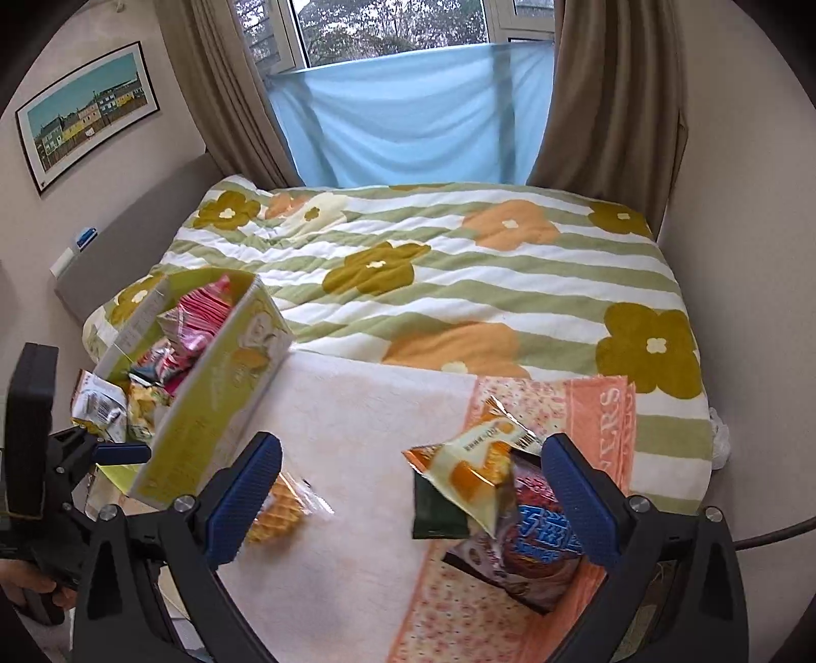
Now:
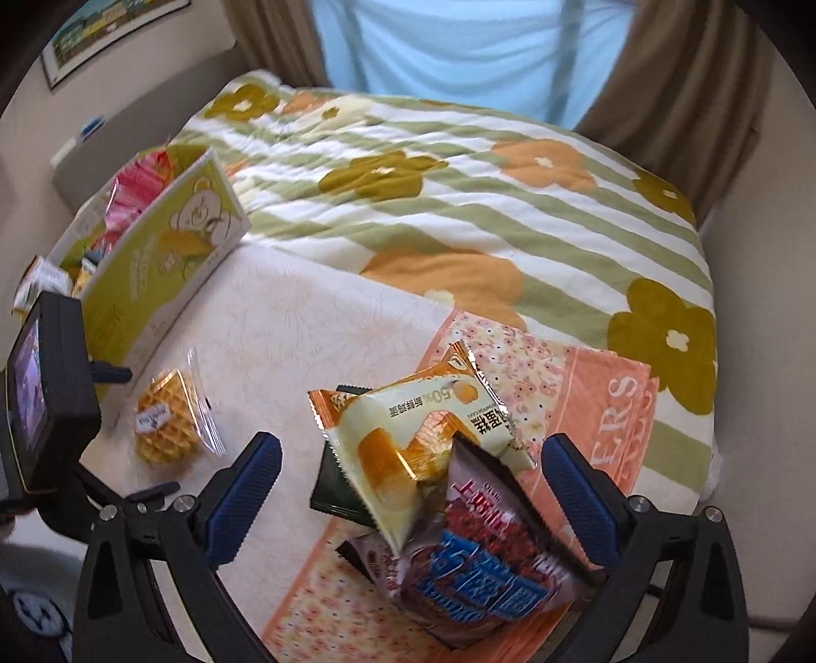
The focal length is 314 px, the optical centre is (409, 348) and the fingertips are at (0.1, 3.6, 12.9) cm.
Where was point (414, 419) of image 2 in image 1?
[481, 450]
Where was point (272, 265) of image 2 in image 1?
[326, 369]
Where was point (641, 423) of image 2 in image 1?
[628, 416]
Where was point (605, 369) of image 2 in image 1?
[595, 388]
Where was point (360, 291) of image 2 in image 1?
[407, 378]
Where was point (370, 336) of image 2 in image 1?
[424, 409]
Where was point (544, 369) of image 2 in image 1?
[552, 401]
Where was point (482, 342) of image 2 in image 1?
[504, 394]
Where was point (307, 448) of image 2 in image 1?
[398, 496]
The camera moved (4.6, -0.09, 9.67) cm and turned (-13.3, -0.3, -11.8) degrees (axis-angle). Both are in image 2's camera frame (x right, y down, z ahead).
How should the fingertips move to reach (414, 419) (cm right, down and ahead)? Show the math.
Match in image 1: (481, 450)
Lens distortion: too large to triangulate
Depth by eye: about 16.3 cm
Right of the camera = (x - centre x) * depth / focal length = (414 - 409) * 16.3 / 314 = 0.3 cm
Down from the camera = (y - centre y) * depth / focal length = (419 - 348) * 16.3 / 314 = 3.7 cm
From the fingertips = (right, down, depth) - fingertips = (0.3, 3.7, 16.3) - (0.1, 3.6, 12.9) = (0.2, 0.1, 3.4) cm
Would the fingertips close on that exact spot? no
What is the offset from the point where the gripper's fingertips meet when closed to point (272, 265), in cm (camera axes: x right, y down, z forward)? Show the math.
Match in image 1: (326, 369)
Lens distortion: too large to triangulate
Depth by eye: about 30.9 cm
Right of the camera: about -14.8 cm
Down from the camera: about -8.9 cm
From the fingertips = (right, down, depth) - fingertips = (-14.8, -8.9, 30.9) - (0.1, 3.6, 12.9) = (-14.9, -12.5, 18.0) cm
Would the fingertips close on that exact spot? no
